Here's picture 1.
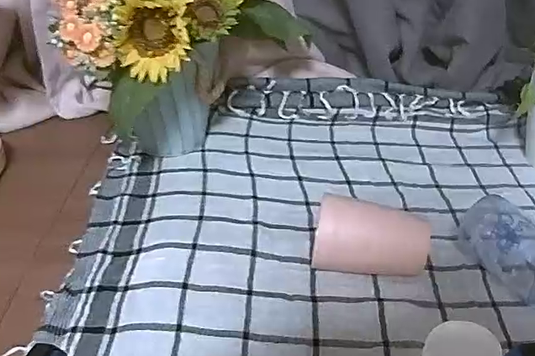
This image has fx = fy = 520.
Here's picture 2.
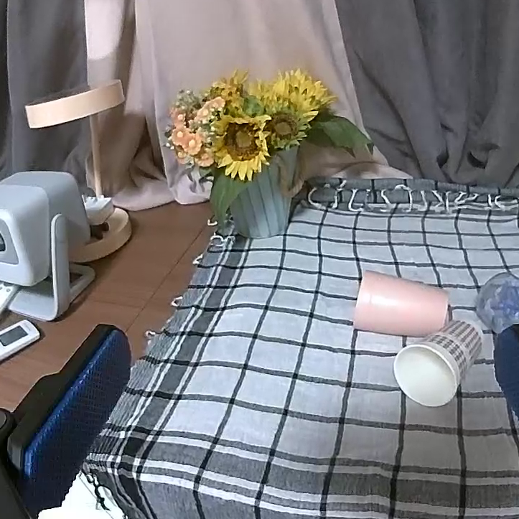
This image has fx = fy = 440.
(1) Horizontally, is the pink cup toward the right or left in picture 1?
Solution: right
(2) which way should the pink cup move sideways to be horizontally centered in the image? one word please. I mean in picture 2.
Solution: left
